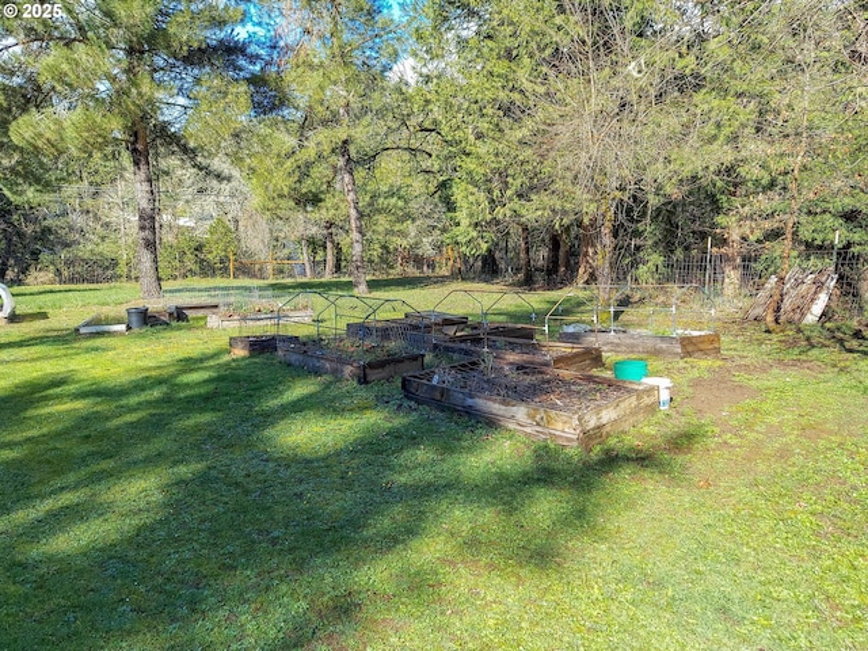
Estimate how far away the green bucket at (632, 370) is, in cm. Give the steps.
Endpoints: (613, 370), (648, 370)
Physical size ≈ 37.1 cm
Size in pixels = 648 − 613 = 35 px
Focal length ≈ 560 px
Depth = focal length × physical size ÷ size in pixels = 560 × 37.1 ÷ 35 = 593.6 cm
